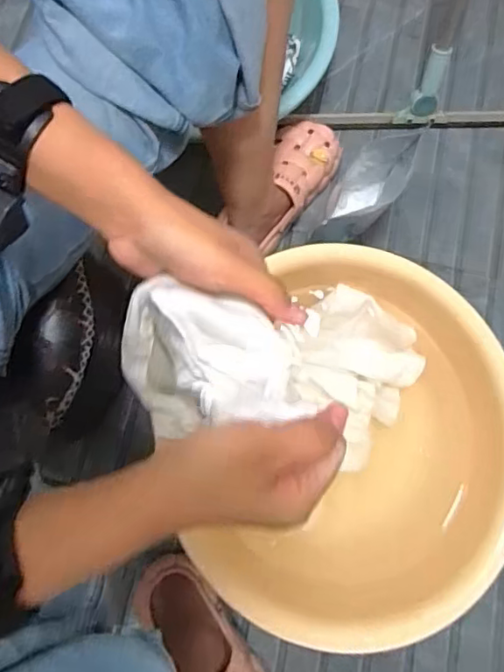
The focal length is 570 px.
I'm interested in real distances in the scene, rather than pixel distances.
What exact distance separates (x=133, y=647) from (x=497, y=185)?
0.735 m

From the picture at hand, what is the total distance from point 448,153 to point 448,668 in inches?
25.62

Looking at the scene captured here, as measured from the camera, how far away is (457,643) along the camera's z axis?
31.53 inches

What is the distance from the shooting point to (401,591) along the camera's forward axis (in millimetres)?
537

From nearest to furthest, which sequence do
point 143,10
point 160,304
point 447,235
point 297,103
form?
point 160,304 < point 143,10 < point 297,103 < point 447,235

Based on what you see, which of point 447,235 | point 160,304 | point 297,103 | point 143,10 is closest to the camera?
point 160,304

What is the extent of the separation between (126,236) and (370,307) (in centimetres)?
33.7

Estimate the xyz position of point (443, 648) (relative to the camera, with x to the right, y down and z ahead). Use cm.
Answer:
(22.2, 33.9, 80.0)

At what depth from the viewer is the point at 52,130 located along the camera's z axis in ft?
0.982

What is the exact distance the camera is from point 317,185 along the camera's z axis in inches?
30.65

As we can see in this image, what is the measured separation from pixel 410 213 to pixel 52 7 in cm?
59.2

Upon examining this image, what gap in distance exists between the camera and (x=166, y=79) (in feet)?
1.374

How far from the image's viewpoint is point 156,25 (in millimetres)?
398

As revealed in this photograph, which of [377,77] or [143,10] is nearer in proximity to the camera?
[143,10]

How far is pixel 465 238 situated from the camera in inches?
32.86

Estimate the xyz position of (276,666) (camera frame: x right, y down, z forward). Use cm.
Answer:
(2.5, 35.2, 78.1)

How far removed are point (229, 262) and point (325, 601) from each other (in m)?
0.339

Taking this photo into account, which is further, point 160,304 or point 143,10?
point 143,10

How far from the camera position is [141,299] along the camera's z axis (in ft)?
1.214

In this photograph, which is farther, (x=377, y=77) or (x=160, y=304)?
(x=377, y=77)

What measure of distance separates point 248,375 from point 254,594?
242 mm

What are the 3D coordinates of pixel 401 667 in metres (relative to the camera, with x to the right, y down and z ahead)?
(0.171, 0.358, 0.798)

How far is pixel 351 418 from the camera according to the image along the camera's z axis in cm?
59.1
